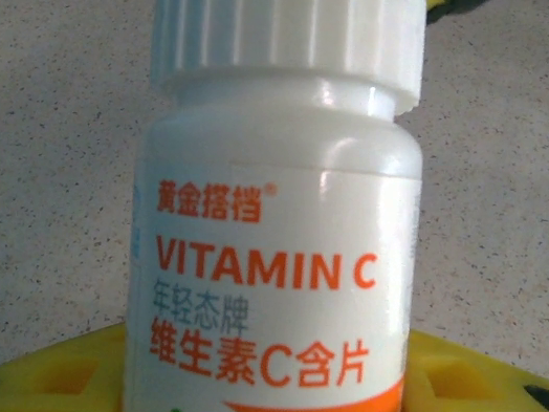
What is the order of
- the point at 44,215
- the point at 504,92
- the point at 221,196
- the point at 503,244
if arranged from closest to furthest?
1. the point at 221,196
2. the point at 44,215
3. the point at 503,244
4. the point at 504,92

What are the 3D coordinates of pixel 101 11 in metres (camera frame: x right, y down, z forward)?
(-0.180, -0.202, 0.403)

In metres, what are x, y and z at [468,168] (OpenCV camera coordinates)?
(0.160, -0.031, 0.345)

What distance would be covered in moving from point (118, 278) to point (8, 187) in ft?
0.389

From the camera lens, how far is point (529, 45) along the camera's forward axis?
1.407 ft

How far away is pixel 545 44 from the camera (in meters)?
0.431

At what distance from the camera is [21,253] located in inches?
10.86

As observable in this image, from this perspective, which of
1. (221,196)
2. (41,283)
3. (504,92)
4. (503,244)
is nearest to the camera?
(221,196)

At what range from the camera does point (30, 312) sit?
25.8 centimetres

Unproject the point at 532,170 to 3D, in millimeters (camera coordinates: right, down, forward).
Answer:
(214, -30, 348)

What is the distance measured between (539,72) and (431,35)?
0.109 metres

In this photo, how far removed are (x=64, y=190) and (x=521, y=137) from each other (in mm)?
385

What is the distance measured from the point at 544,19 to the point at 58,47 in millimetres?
512

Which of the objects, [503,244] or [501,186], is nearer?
[503,244]

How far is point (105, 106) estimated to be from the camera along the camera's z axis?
1.128ft

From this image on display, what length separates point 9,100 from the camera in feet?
1.110

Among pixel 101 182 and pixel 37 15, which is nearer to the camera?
pixel 101 182

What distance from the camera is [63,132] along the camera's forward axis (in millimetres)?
327

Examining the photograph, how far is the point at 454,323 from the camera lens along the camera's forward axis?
28.1 centimetres

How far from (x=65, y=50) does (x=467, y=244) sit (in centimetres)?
39.0

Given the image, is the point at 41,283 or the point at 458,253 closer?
the point at 41,283

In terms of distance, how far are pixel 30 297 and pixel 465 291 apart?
0.971 ft

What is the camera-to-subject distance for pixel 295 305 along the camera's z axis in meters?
0.044
